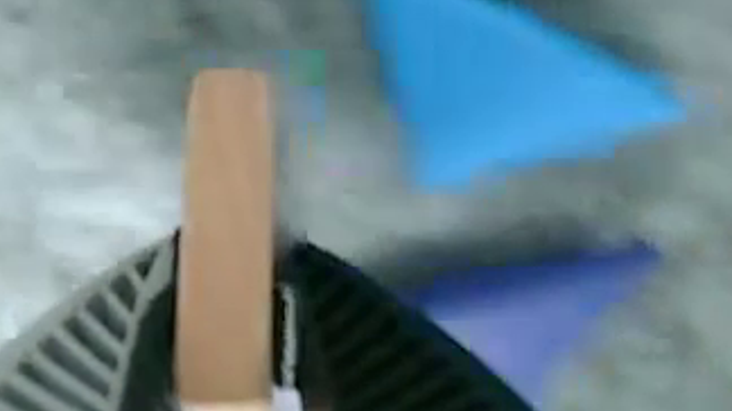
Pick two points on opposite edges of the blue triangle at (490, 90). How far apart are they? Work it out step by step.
Physical size ~ 2.6 cm
Edge pixels: (446, 187), (528, 9)
Size in the image = sqrt((528 - 446)**2 + (187 - 9)**2) = 196 px
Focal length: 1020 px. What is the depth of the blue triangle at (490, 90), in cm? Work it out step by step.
Distance from the camera = focal length * physical size / size in the image = 1020 * 2.6 / 196 = 13.5 cm
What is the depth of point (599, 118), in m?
0.133
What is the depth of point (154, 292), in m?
0.111
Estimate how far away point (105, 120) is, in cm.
14.1
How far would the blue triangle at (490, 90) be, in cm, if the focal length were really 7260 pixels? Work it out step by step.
Distance from the camera = focal length * physical size / size in the image = 7260 * 2.6 / 196 = 96.3 cm
